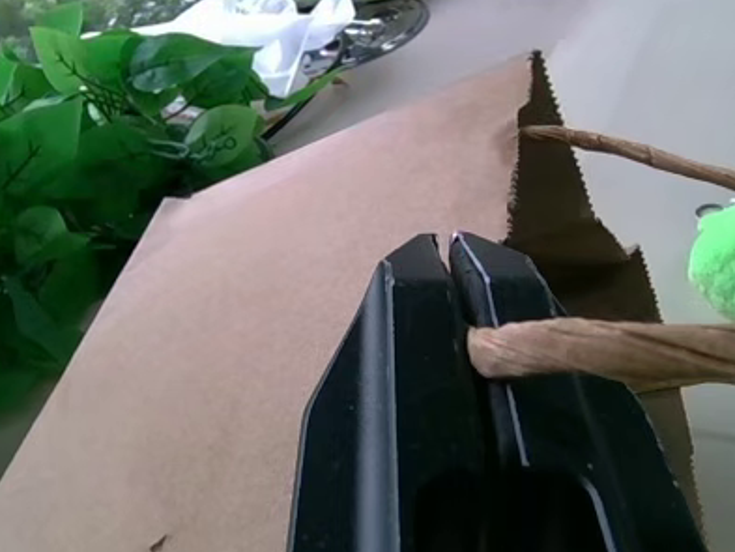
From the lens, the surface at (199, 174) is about 0.42 meters away.
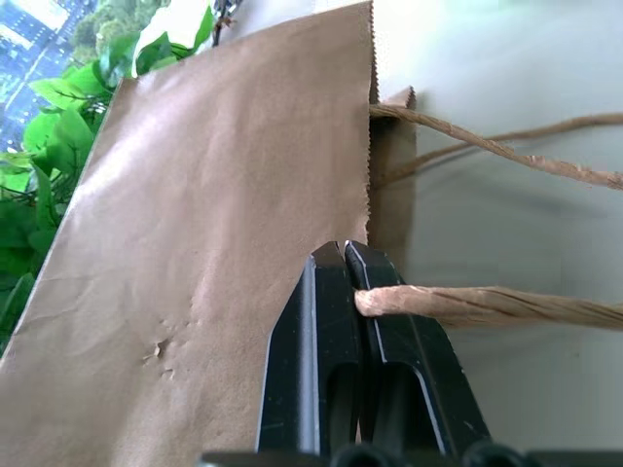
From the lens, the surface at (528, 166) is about 0.12 meters away.
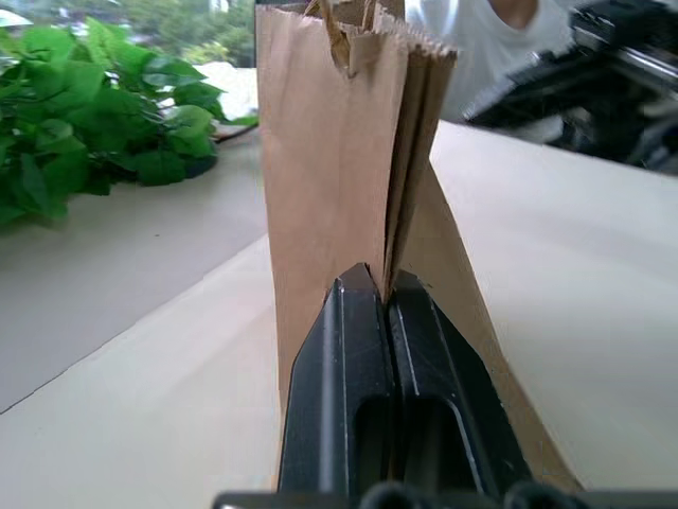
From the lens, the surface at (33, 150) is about 0.32 meters away.
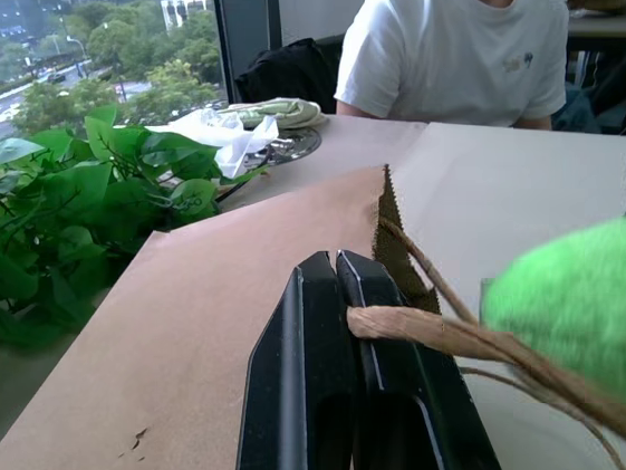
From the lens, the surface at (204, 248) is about 0.20 meters away.
